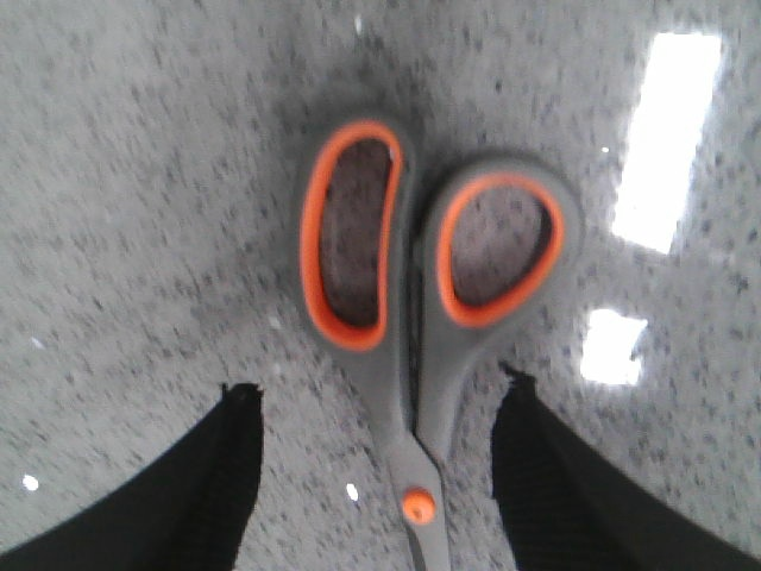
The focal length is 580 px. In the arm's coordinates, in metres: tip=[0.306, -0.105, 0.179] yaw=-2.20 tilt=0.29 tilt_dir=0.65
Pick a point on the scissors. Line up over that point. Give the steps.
Scissors: at (423, 318)
Where the gripper would land: (428, 329)
Error right in the picture ≈ -0.003 m
Error up in the picture ≈ 0.002 m
Picture right, in the arm's axes = (cos(yaw), sin(yaw)) = (cos(-2.20), sin(-2.20)) = (-0.589, -0.808)
Picture up, in the arm's axes = (-sin(yaw), cos(yaw)) = (0.808, -0.589)
Move = error right × picture right + error up × picture up = -0.003 × (-0.589, -0.808) + 0.002 × (0.808, -0.589) = (0.003, 0.001) m
New position = tip + move = (0.306, -0.105) + (0.003, 0.001) = (0.309, -0.104) m
Distance to move = √(0.003² + 0.001²) = 0.003 m
Lined up before moving (within 0.02 m)? 0.003 < 0.02, so yes
